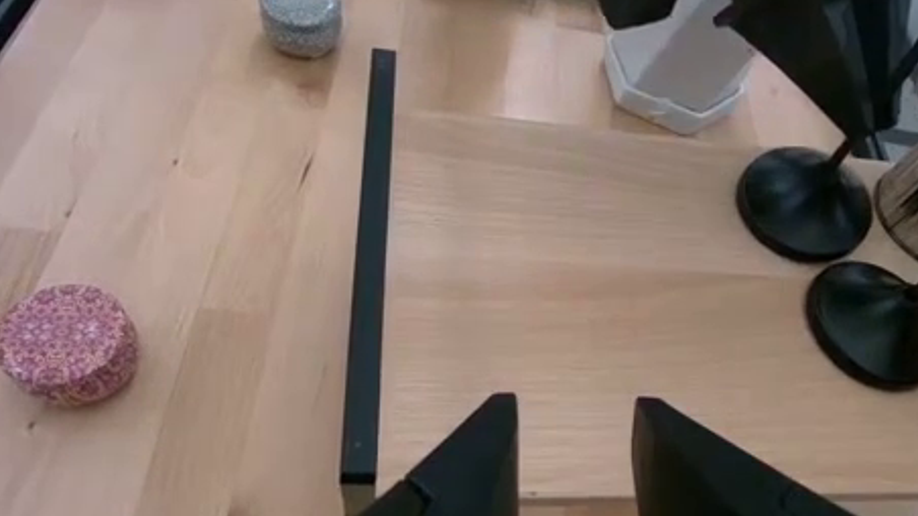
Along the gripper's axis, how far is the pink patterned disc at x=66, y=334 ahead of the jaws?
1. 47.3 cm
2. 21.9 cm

2.

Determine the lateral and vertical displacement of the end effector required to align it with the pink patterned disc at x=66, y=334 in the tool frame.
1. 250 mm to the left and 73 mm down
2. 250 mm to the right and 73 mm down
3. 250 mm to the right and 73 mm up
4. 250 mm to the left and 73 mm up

1.

